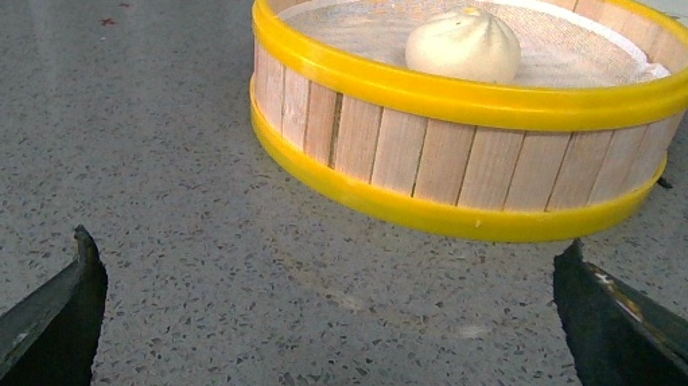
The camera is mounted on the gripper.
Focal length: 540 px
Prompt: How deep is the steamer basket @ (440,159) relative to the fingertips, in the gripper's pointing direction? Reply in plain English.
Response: For the fingertips to be even with the steamer basket @ (440,159), the arm must advance 10.2 centimeters.

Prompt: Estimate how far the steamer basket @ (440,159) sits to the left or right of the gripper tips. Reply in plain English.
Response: To be in line with the steamer basket @ (440,159), the fingertips should slide 5.5 centimeters right.

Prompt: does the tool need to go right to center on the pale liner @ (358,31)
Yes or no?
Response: Yes.

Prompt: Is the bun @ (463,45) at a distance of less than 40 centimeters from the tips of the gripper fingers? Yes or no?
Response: Yes.

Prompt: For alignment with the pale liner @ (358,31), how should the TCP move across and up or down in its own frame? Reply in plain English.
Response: The sideways and vertical offset from the gripper's axis to the pale liner @ (358,31) is 4.5 centimeters right and 3.4 centimeters down.

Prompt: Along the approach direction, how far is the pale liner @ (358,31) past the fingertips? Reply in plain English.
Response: For the fingertips to be even with the pale liner @ (358,31), the arm must advance 26.9 centimeters.

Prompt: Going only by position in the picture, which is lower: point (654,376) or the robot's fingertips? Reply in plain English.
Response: In the picture, point (654,376) appears lower than the robot's fingertips.

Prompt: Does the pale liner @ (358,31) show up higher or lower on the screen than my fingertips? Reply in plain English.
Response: The pale liner @ (358,31) is higher in the photo.

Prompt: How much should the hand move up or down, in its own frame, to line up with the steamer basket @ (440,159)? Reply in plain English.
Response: The TCP, moving up or down in the gripper's own frame to center on the steamer basket @ (440,159), needs to go 3.5 centimeters down.

